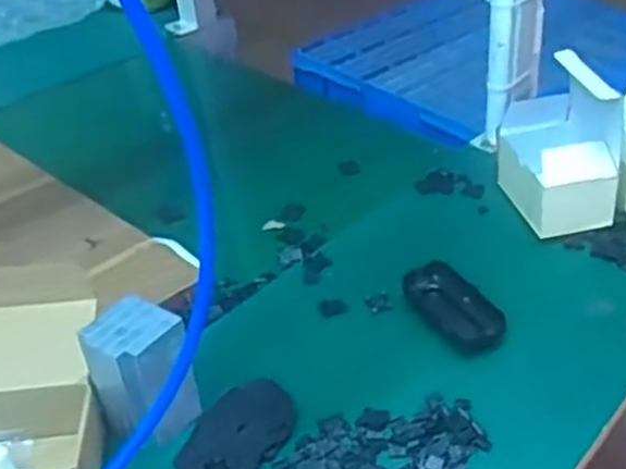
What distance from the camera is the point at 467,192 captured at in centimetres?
90.4

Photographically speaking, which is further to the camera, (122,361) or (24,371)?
(24,371)

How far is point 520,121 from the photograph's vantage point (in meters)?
0.900

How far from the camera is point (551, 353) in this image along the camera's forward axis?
69.7 cm

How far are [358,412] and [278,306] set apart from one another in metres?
0.157

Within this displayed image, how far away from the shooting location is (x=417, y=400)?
2.172ft

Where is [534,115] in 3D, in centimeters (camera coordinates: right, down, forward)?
(25.0, -13.6, 89.3)

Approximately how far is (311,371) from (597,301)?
283 millimetres

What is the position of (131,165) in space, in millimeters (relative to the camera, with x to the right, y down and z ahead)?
(-290, -110, 1445)

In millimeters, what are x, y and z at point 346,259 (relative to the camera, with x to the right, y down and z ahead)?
(36, 26, 822)

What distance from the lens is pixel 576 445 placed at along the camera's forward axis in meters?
0.617

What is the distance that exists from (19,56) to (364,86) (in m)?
0.501

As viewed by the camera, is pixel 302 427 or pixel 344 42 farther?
pixel 344 42

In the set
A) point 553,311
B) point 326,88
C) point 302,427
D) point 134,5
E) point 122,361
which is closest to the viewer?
point 134,5

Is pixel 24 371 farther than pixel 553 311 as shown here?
No

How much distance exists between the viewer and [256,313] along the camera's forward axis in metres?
0.769

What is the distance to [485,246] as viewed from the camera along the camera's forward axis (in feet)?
2.658

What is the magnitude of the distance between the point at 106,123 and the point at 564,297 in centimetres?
90.5

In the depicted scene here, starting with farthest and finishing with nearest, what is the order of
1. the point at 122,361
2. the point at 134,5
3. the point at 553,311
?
1. the point at 553,311
2. the point at 122,361
3. the point at 134,5

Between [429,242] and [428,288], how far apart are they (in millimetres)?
90

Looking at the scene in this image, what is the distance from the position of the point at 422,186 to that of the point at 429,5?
2.354ft

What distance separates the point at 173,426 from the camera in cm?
65.7

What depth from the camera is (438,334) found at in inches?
28.47
